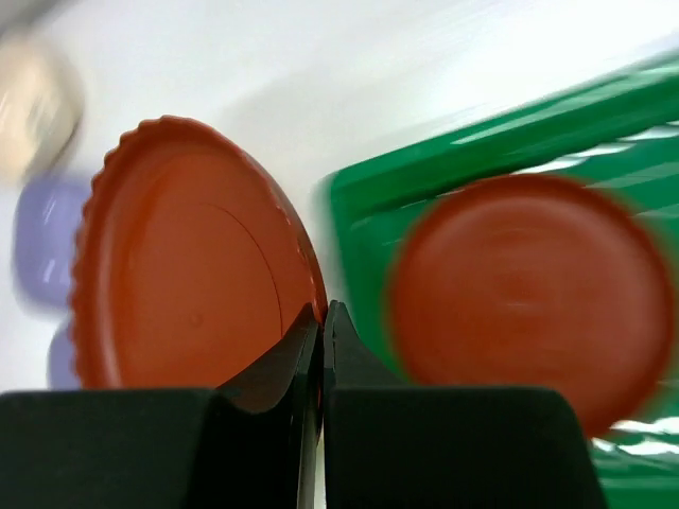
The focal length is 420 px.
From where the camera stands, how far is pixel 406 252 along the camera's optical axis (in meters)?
0.295

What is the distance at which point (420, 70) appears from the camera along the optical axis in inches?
11.95

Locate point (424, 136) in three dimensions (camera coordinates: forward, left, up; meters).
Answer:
(0.303, -0.060, 0.088)

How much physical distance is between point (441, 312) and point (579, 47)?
0.625ft

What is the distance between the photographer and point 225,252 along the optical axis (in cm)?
17.1

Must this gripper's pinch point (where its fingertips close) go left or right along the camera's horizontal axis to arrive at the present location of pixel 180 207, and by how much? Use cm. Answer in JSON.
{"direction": "left", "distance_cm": 6.6}

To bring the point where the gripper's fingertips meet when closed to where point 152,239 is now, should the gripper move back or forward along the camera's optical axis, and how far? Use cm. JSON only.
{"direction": "forward", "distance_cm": 4.9}

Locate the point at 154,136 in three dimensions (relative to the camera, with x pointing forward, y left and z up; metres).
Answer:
(0.183, 0.082, 0.053)

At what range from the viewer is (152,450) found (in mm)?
31

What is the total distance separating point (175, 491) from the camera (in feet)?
0.095

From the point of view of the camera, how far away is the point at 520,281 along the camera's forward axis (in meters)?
0.268

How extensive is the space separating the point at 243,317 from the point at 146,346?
0.229 feet

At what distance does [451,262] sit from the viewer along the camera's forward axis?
283 millimetres

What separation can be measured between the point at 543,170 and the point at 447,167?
6.5 cm

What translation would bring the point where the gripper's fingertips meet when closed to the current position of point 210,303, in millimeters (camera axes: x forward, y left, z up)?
(29, 51, 0)

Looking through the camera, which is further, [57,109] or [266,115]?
[57,109]

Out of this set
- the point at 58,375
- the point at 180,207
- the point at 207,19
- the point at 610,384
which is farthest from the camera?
the point at 58,375

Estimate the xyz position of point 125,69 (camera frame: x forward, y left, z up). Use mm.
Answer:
(427, 222, 194)

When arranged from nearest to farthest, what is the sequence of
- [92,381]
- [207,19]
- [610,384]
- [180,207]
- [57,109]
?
[180,207], [92,381], [610,384], [207,19], [57,109]

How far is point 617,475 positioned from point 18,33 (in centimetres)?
73.1

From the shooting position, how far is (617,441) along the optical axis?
25.1cm

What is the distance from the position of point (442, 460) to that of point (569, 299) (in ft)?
0.871

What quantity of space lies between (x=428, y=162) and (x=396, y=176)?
2.2 cm

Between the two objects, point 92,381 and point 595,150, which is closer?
point 92,381

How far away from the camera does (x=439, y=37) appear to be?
0.977ft

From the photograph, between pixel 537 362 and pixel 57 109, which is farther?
pixel 57 109

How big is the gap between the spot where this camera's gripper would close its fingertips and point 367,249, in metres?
0.137
